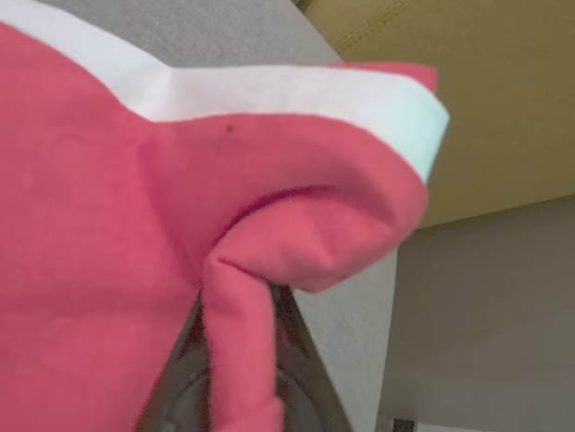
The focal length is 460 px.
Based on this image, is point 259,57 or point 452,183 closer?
point 259,57

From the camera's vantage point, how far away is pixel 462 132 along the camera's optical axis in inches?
17.04

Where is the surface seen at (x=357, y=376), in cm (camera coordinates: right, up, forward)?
(4.0, -9.1, 25.8)

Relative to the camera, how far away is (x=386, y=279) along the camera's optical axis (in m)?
0.313

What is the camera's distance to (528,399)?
51.2 centimetres

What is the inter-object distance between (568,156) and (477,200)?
9.6cm

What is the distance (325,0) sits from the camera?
0.444 metres

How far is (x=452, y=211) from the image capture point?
1.728ft

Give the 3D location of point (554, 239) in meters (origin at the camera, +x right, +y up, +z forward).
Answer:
(0.288, -0.027, 0.524)

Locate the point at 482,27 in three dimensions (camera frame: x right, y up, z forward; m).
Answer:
(0.141, 0.137, 0.359)

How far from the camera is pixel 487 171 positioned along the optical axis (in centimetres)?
46.5

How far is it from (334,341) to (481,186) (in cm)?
30.7

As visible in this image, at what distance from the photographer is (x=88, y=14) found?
0.181 metres

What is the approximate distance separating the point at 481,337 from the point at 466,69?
0.972 feet

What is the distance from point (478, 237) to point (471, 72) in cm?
25.8

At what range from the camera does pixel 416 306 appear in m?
0.598

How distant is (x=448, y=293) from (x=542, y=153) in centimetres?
21.2

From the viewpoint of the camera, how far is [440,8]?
0.365 m

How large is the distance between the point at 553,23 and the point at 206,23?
0.248 m
